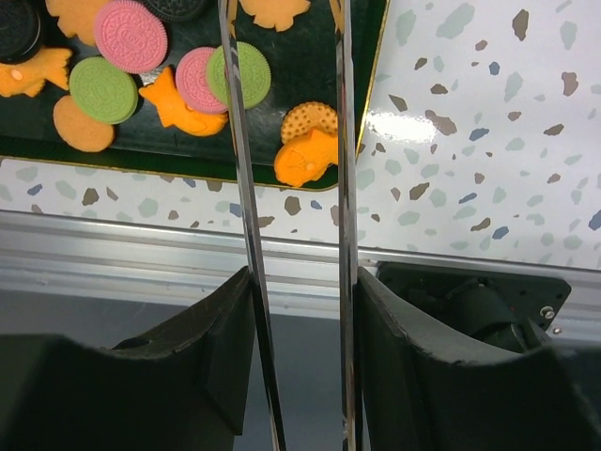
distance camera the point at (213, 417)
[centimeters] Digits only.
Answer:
7.9
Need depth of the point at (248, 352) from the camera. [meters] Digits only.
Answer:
0.123
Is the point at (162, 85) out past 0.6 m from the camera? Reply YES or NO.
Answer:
NO
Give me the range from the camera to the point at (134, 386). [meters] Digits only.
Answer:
0.048
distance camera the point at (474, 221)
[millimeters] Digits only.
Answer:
341
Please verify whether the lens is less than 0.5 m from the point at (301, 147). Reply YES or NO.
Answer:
YES
